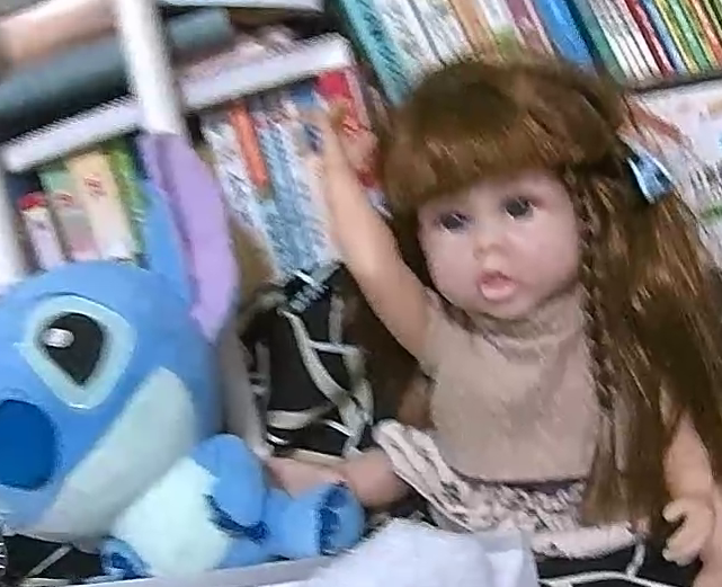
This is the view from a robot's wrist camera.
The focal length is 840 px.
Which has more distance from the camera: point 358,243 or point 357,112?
point 357,112
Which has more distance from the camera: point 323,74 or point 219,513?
point 323,74
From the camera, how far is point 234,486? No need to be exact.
about 36 centimetres
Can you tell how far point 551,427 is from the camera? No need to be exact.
about 35 centimetres
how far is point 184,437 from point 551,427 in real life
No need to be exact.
about 16 centimetres
